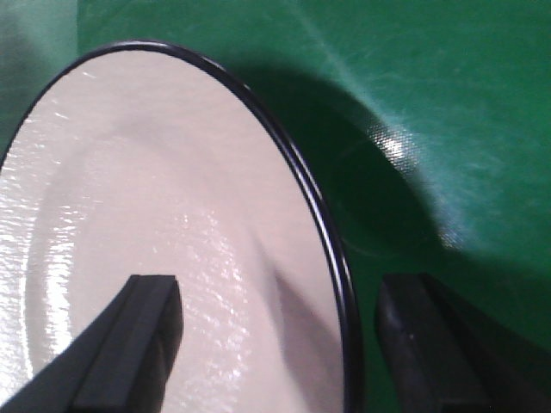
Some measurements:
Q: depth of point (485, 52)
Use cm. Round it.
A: Somewhere near 13 centimeters.
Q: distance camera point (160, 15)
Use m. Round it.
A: Roughly 0.22 meters.
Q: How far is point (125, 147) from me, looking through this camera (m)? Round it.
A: I'd say 0.19 meters.
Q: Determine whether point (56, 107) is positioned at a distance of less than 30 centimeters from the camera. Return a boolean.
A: true
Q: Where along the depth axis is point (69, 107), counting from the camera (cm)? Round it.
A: Looks like 19 centimeters.
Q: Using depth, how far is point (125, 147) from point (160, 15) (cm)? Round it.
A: approx 8 centimeters
